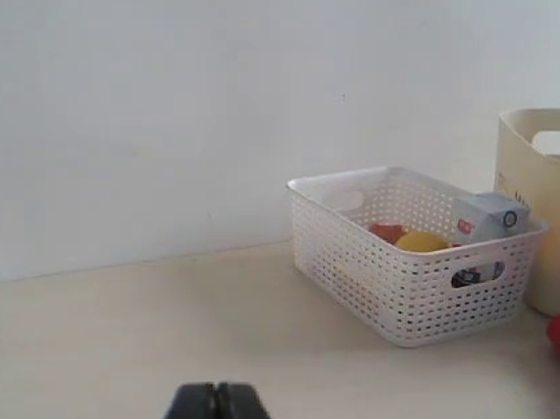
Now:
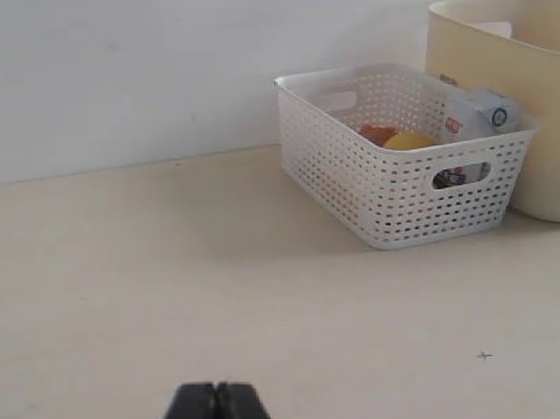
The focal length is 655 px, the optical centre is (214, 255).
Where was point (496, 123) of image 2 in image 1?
[507, 225]
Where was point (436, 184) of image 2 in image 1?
[454, 283]
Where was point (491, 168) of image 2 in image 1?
[504, 267]
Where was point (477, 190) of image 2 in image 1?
[493, 287]
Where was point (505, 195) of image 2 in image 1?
[519, 292]
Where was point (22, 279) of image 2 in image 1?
[41, 374]
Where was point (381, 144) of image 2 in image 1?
[396, 244]
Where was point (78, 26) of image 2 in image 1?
[103, 131]
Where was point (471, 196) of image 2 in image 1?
[487, 294]
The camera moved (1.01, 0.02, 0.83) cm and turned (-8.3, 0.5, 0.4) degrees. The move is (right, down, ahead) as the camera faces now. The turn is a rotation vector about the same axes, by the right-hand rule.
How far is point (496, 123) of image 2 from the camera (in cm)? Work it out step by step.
Match in image 1: (507, 225)
Lens distortion: small
With the camera's turn undone = (507, 225) rotated by (8.3, -0.5, -0.4) degrees = (505, 127)
Disparity in x = 505 - 496 = 9 px, too small to triangulate
Estimated depth ≈ 53.0 cm
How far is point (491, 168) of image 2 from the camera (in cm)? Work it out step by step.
Match in image 1: (504, 267)
Lens distortion: small
With the camera's turn undone = (504, 267) rotated by (8.3, -0.5, -0.4) degrees = (499, 170)
Disparity in x = 499 - 491 = 8 px, too small to triangulate
Estimated depth ≈ 53.2 cm
